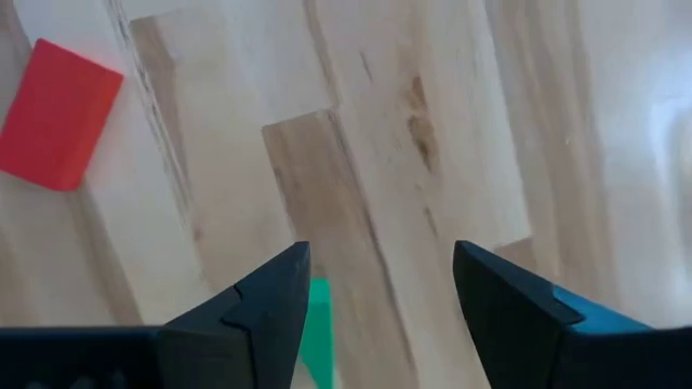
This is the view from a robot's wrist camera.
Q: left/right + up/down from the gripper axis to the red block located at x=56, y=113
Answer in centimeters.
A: left: 13.9 centimeters, up: 3.6 centimeters
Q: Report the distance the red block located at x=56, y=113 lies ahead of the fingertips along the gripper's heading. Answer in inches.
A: 2.3 inches
